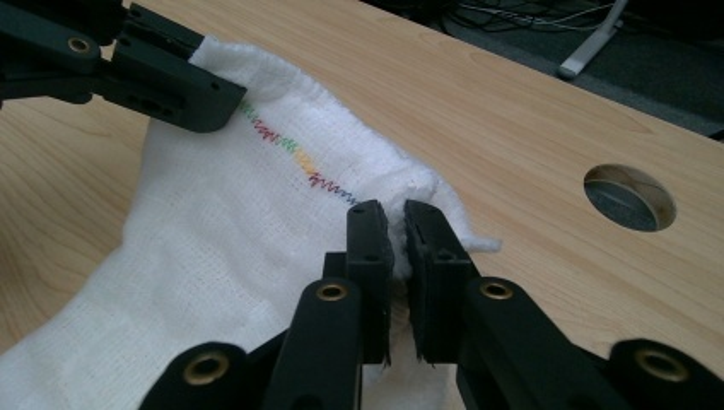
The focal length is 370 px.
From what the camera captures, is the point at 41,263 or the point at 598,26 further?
the point at 598,26

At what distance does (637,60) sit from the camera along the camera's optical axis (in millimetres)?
1447

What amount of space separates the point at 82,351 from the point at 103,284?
0.092 feet

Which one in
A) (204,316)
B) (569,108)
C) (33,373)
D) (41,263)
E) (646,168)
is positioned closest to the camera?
(204,316)

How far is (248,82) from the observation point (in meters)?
0.116

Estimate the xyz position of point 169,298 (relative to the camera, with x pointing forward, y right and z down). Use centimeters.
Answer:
(13.6, -7.0, 3.4)

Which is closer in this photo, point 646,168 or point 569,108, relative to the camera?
point 646,168

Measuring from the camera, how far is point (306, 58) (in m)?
0.289

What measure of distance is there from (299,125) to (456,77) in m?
0.197

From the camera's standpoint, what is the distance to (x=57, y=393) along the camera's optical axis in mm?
141

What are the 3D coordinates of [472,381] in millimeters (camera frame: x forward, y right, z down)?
(68, 21, 33)

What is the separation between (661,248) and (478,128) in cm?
12.0

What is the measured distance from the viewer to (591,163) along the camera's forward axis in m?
0.228

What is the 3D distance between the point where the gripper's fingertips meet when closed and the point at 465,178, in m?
0.121

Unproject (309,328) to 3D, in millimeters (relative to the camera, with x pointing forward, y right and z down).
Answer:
(59, -8, 20)

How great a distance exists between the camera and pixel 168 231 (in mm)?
141

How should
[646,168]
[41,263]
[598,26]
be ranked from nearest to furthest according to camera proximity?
[41,263]
[646,168]
[598,26]

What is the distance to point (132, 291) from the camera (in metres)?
0.149

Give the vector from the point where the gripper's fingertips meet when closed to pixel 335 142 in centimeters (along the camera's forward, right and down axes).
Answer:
(0.2, -1.7, -2.6)

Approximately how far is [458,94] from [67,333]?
259 mm

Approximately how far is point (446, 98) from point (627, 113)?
126mm

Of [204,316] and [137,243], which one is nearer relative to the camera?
[204,316]

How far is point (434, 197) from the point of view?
0.335 feet

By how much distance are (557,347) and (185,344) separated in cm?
12.0

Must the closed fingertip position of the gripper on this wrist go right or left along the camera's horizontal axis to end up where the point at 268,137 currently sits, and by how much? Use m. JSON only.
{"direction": "left", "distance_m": 0.039}

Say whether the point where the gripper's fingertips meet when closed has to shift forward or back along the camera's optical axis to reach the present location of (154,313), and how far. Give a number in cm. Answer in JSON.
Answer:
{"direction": "forward", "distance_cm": 2.8}

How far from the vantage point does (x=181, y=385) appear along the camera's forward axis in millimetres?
51
